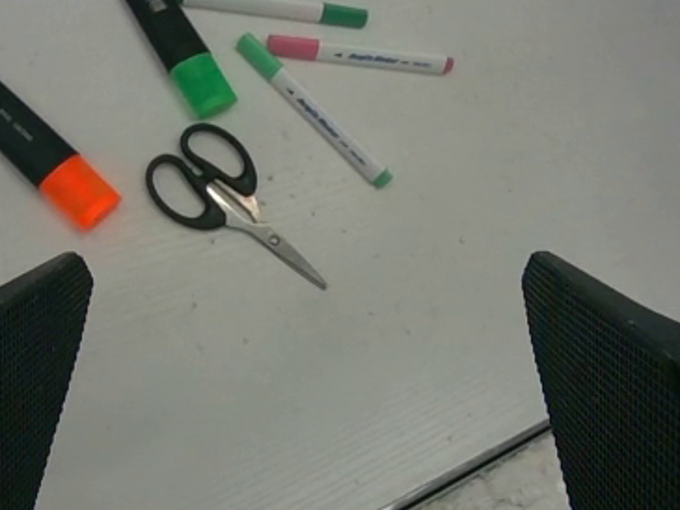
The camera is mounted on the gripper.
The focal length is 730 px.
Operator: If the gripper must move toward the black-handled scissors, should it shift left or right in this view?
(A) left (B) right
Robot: A
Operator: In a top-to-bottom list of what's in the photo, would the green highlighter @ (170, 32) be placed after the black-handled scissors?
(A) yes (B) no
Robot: B
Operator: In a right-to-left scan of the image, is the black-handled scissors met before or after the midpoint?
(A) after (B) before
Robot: A
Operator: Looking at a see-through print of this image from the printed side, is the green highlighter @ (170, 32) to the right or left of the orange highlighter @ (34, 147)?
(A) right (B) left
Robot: A
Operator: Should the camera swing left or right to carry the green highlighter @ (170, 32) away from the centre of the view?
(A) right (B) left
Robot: A
